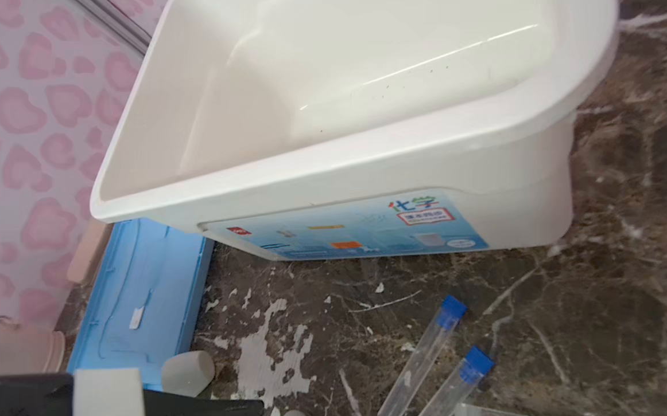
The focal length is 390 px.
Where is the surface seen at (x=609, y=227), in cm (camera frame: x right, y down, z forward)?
(17.2, 1.2, 24.4)

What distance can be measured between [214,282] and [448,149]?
0.37 metres

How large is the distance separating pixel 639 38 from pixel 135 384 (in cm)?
36.3

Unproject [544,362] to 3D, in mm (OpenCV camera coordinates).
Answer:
(128, 89, 235)

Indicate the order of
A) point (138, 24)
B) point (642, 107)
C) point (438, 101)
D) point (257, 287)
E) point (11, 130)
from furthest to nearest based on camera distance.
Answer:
point (138, 24) → point (11, 130) → point (257, 287) → point (438, 101) → point (642, 107)

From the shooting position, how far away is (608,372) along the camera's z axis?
216mm

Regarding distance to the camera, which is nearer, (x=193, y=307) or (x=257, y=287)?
(x=257, y=287)

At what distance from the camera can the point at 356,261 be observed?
343 mm

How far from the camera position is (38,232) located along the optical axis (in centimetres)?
67.6

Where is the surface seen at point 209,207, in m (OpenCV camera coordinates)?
(-0.080, 0.000, 0.246)

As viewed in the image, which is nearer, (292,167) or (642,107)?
(292,167)

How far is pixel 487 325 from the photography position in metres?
0.26

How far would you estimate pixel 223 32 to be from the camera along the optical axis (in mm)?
390

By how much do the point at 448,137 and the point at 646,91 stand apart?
223mm

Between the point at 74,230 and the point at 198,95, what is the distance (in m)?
0.52

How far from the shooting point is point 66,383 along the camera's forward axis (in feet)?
0.38

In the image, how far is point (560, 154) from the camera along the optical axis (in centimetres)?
16.6

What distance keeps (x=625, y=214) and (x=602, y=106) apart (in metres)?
0.08

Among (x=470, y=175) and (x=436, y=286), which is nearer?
(x=470, y=175)

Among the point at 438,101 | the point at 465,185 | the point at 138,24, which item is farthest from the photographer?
the point at 138,24

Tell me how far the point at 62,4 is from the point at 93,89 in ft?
0.45

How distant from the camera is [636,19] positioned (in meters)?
0.29

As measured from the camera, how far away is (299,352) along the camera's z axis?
339 mm
